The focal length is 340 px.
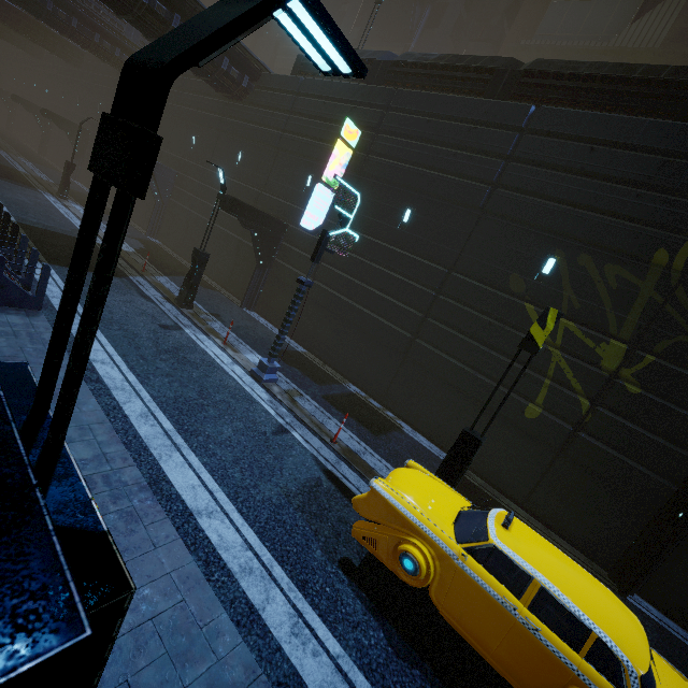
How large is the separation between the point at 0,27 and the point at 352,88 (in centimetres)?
5254

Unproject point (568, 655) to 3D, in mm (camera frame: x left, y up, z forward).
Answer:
(-2746, -3813, 4215)

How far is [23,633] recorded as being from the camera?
0.64 m

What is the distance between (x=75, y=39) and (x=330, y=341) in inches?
1170

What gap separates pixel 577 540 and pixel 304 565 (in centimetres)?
930

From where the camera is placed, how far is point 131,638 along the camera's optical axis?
384 centimetres

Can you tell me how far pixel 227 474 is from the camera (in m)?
6.76

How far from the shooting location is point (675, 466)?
9.12m

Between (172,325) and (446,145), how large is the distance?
1228 cm

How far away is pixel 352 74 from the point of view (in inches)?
72.6

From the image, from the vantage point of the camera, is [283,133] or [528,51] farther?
[528,51]

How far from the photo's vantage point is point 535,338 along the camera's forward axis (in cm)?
712

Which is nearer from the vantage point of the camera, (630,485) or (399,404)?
(630,485)

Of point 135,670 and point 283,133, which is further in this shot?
point 283,133

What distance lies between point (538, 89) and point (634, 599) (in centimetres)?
1594

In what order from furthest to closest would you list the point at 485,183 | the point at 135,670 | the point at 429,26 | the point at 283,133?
the point at 429,26
the point at 283,133
the point at 485,183
the point at 135,670

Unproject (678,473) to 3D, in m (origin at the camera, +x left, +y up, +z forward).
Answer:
(-8.84, -3.42, 9.08)

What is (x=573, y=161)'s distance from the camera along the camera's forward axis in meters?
10.8

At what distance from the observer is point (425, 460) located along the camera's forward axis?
36.8 feet

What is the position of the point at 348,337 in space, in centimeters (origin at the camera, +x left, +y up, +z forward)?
(-22, 31, 1540)

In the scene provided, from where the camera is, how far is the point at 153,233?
970 inches

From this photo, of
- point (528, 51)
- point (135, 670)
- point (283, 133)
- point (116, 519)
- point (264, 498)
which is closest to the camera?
point (135, 670)

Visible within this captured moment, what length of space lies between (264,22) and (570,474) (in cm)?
5735
